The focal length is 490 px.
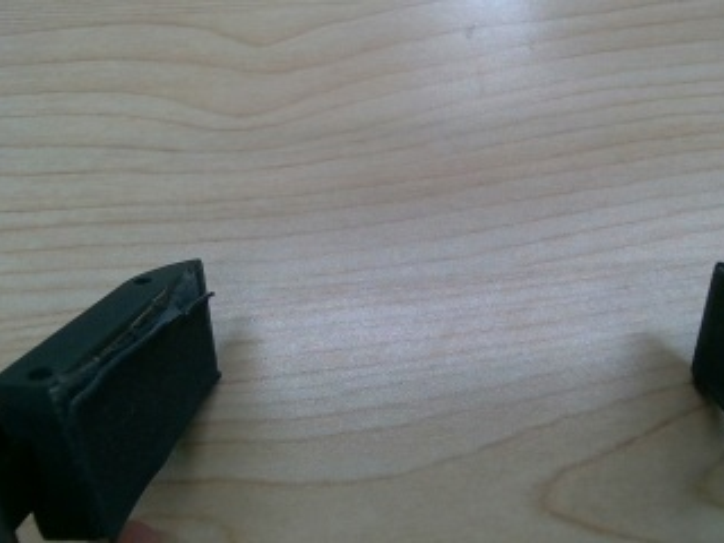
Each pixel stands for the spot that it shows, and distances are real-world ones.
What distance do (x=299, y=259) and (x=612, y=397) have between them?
0.252 ft

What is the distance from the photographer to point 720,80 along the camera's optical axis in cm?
12.9

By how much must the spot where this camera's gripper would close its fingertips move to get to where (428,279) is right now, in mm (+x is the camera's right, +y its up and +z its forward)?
(-3, 6, 4)

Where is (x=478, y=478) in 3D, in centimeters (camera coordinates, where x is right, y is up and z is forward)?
(2.4, -4.3, 9.9)

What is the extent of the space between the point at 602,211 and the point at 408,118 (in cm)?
5.6

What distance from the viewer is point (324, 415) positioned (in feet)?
0.350

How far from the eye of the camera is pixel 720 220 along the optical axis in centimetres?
11.3

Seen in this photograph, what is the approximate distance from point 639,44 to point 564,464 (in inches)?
4.69

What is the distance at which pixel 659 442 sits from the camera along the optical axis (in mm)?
90

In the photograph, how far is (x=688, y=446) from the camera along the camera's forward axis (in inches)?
3.24

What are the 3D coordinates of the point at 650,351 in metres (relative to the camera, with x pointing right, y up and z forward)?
(0.065, -0.018, 0.105)

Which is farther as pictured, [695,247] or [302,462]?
[695,247]

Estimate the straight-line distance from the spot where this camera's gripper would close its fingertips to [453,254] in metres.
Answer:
0.013

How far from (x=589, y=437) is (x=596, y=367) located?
1.5cm

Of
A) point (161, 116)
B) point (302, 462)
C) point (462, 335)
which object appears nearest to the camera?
point (302, 462)

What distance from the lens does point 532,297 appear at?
113mm

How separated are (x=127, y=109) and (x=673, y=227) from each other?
14.6 cm

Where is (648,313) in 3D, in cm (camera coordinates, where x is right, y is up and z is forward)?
(6.6, -1.0, 10.8)

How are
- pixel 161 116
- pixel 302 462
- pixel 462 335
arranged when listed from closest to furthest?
pixel 302 462
pixel 462 335
pixel 161 116

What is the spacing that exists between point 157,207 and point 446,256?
7.3 cm

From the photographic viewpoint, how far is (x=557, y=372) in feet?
0.347

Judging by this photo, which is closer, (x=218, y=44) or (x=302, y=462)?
(x=302, y=462)

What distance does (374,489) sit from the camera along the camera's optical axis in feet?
0.313

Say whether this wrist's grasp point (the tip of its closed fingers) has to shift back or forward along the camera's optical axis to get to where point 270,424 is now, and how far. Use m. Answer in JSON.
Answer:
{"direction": "back", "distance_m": 0.021}

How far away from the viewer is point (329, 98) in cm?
13.6

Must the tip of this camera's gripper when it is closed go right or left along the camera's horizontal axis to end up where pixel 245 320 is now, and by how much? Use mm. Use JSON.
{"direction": "left", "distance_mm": 46}

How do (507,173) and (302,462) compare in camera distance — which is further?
(507,173)
